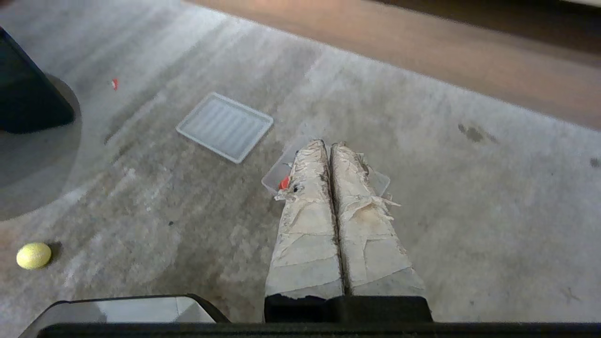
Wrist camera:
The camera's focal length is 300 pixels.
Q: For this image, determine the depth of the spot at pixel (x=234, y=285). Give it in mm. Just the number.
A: 709
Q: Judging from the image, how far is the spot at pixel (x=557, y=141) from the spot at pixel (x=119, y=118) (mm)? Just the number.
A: 1342
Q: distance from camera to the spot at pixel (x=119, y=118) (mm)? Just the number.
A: 1040
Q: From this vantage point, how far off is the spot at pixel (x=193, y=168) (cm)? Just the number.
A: 89.2
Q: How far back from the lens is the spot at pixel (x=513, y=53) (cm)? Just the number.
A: 98.2
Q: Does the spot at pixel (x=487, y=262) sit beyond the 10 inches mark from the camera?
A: Yes
